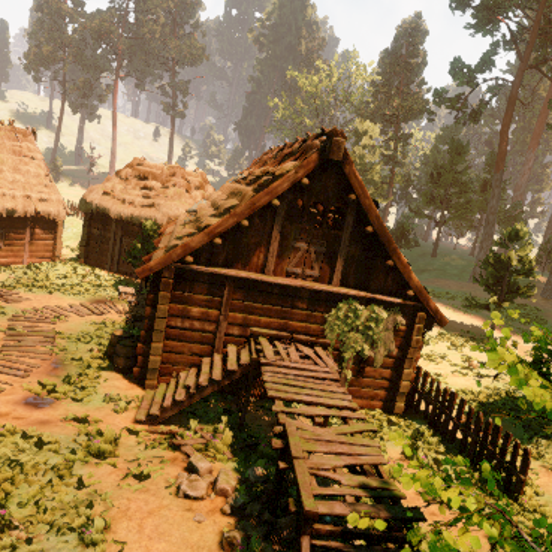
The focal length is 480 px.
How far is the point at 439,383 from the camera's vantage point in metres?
14.0

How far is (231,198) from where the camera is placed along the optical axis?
1616cm

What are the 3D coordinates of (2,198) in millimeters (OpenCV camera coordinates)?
(-15265, -4298, 26973)

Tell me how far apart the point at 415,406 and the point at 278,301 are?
560cm

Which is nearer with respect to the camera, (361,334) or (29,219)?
(361,334)

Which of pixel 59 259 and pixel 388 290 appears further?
pixel 59 259

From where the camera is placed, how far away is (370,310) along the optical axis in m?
14.4

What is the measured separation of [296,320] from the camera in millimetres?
14181

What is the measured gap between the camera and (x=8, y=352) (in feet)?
46.7

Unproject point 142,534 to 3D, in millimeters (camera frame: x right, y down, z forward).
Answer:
(-2158, 4203, 7609)

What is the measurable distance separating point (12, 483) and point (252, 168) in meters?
16.2

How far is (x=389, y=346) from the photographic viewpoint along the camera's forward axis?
14797mm

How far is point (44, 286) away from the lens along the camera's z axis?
75.5 ft

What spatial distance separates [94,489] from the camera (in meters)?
8.60

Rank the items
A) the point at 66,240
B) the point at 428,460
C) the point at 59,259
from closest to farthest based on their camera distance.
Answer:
the point at 428,460, the point at 59,259, the point at 66,240

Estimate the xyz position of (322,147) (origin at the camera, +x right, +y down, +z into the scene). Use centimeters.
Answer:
(126, -347, 1314)

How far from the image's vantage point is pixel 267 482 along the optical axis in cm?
921

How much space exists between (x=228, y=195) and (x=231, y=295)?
5.45 metres

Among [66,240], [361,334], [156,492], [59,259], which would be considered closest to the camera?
[156,492]

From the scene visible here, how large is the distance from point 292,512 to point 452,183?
154ft

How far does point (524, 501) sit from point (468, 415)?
2.51 m

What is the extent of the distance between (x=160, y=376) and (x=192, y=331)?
163 cm

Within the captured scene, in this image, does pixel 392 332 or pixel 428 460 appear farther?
pixel 392 332
